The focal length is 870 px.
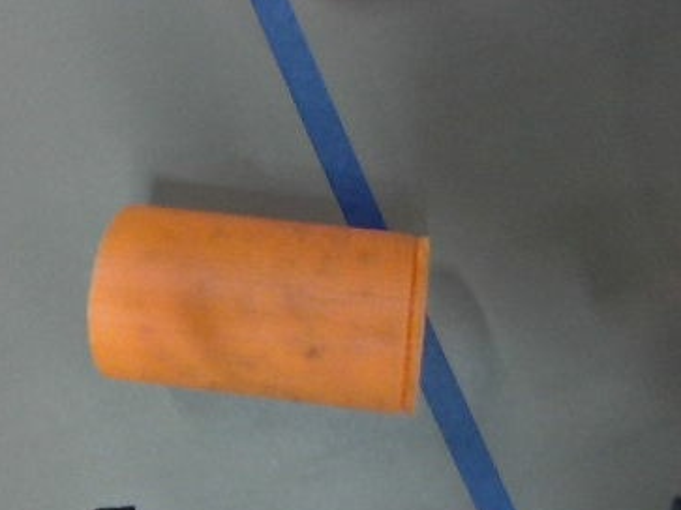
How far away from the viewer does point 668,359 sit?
244 mm

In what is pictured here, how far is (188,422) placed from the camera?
0.846 ft

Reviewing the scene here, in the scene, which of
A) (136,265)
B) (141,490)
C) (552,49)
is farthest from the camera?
(141,490)

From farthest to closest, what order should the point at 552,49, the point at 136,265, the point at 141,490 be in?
the point at 141,490, the point at 552,49, the point at 136,265

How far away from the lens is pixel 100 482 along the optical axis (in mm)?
262

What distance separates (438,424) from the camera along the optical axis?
0.824 ft

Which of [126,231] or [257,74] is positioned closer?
[126,231]

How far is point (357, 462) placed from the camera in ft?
0.837

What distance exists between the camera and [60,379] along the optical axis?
0.259m

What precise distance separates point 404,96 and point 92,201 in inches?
3.74

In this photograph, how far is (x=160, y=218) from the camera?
0.223 meters

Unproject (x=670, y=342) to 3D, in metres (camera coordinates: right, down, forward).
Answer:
(0.091, 0.024, 0.243)

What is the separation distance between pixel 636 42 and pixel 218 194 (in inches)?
4.84

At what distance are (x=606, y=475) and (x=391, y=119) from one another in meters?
0.117

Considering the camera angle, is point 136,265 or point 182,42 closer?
point 136,265

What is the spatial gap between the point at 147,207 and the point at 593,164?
12.7cm

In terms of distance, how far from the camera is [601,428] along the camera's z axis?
9.75 inches

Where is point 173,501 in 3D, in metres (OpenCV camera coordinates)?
(-0.049, 0.073, 0.261)

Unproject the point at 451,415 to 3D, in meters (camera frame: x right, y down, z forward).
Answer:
(0.031, 0.046, 0.251)

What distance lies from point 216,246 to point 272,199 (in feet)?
0.122

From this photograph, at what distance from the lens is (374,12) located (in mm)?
239

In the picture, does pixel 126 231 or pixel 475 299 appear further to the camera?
pixel 475 299

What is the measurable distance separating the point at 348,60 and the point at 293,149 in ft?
0.095
